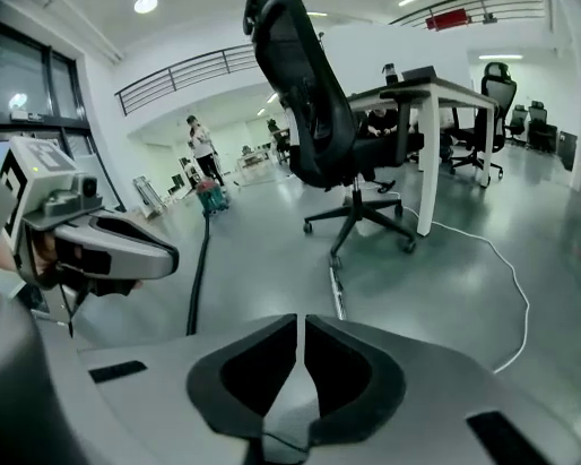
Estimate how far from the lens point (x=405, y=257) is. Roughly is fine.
72 centimeters

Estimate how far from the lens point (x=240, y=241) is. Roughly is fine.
132 centimeters

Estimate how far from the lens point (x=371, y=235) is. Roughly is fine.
93 centimeters

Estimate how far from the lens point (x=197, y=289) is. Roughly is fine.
92 centimeters

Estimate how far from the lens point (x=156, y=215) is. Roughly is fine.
382 centimeters

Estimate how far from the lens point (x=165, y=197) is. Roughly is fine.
489 centimeters

